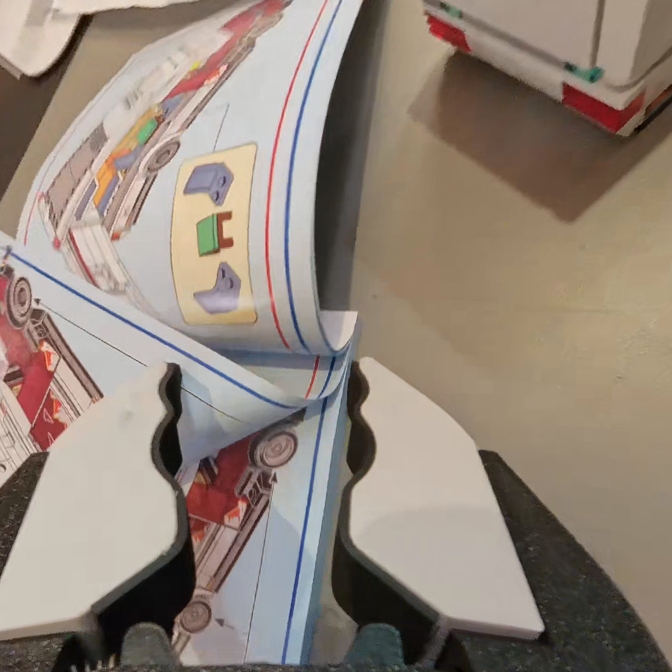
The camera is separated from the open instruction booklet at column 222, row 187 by 5.1 inches.
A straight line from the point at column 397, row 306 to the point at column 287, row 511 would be 2.9 inches long.
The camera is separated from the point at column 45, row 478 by 2.9 inches.
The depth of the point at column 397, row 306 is 5.9 inches.
